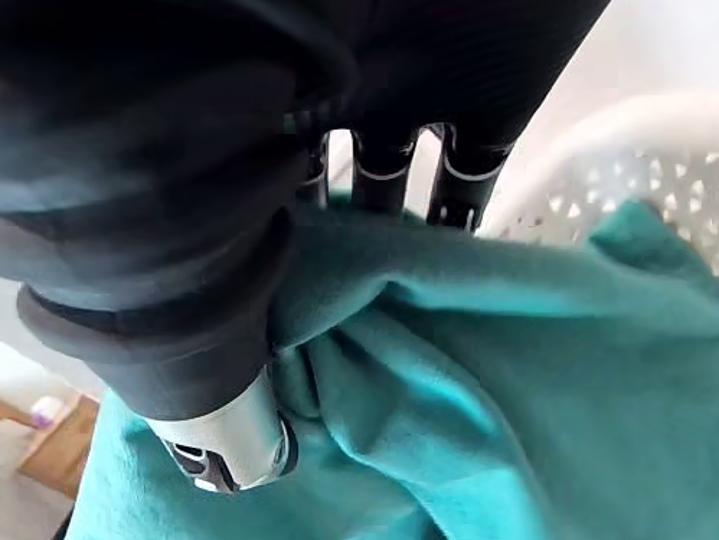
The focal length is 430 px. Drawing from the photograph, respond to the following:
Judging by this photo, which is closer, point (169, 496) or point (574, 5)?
point (574, 5)

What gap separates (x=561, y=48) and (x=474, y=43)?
2.1 centimetres

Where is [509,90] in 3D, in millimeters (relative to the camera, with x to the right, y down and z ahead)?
(26, -32, 80)

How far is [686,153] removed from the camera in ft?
0.598

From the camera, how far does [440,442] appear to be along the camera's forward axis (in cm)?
8.7

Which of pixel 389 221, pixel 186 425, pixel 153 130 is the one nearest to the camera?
pixel 153 130

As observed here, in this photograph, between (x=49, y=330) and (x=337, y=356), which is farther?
(x=337, y=356)

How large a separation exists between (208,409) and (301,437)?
0.97 inches

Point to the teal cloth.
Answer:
(545,386)

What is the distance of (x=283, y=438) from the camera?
0.091 meters

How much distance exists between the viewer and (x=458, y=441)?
0.087 meters

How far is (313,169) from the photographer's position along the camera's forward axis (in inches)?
3.75

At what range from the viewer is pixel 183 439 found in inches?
2.92

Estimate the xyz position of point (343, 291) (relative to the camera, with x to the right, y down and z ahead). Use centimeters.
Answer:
(-0.3, 0.4, 8.9)

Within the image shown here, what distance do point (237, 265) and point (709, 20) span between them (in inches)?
16.68

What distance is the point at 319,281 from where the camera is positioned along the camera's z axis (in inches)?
3.47

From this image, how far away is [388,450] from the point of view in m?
0.085
